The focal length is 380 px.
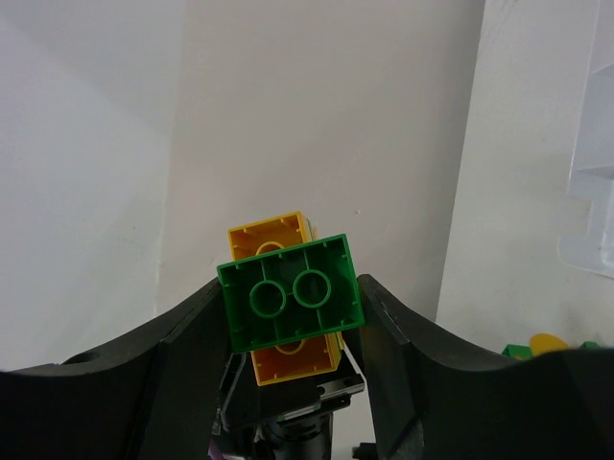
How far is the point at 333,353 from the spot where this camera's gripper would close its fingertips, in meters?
0.033

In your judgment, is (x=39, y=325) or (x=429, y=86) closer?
(x=429, y=86)

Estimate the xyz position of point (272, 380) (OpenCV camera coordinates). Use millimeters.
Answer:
(-14, 59, 150)

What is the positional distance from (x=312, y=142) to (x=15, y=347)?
78.0 cm

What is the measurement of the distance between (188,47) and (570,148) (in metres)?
0.652

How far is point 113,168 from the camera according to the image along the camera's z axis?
0.770m

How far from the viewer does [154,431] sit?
0.243 ft

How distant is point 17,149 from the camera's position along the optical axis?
76.4cm

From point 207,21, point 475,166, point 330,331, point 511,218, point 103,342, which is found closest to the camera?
point 330,331

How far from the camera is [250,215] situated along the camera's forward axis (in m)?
0.745

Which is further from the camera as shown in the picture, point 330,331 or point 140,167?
point 140,167

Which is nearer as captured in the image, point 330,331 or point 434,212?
point 330,331

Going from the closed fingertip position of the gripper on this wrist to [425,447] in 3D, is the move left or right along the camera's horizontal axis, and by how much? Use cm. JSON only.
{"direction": "right", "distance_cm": 2.7}

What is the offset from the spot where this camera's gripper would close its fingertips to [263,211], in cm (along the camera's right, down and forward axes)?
(-8.4, -6.1, 59.5)

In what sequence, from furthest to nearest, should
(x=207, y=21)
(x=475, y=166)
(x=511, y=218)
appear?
(x=207, y=21), (x=475, y=166), (x=511, y=218)

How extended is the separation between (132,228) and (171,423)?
0.784m

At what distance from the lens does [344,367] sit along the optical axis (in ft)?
0.853

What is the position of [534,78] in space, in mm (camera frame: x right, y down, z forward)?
(272, -187, 452)

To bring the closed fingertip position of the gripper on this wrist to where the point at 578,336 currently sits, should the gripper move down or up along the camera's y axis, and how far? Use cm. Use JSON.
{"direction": "down", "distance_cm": 7.3}

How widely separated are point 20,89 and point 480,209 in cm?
88.9

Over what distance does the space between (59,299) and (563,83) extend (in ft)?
3.125

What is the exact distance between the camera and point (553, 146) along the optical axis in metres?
0.401

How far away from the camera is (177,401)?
0.087 m

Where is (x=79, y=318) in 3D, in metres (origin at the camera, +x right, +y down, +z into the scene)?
(-0.498, 0.186, 0.813)

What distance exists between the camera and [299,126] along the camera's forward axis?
0.728m

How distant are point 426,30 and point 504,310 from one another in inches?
21.24

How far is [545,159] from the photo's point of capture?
0.412m
